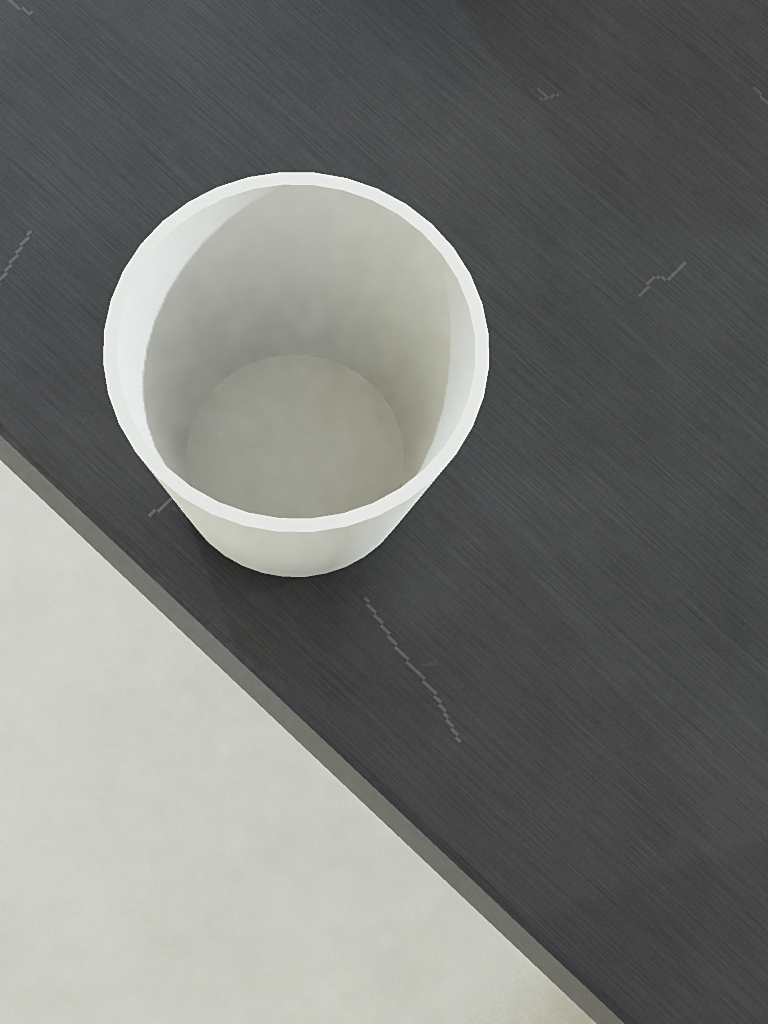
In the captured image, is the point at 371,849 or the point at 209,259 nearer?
the point at 209,259

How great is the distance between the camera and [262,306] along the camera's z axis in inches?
25.59

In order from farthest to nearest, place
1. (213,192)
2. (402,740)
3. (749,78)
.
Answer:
(749,78) > (402,740) > (213,192)

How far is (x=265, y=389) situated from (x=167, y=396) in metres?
0.04

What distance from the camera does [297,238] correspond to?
2.055ft

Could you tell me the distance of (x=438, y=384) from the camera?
63.0 centimetres

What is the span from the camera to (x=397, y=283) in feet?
2.06

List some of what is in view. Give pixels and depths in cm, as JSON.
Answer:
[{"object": "cup", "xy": [296, 365], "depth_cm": 67.1}]

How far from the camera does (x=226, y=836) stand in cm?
149.1

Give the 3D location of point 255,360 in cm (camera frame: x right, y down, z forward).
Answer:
(-3.1, -3.7, 67.0)

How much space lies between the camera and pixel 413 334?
2.088 ft

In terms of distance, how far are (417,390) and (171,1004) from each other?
2.868 ft

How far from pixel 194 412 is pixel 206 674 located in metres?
0.86

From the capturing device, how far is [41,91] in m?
0.69

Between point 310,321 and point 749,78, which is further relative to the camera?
point 749,78

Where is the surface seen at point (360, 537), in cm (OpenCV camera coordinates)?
(-0.5, 0.6, 61.2)

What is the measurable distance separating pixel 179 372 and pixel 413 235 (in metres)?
0.07

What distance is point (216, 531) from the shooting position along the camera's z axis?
0.61m
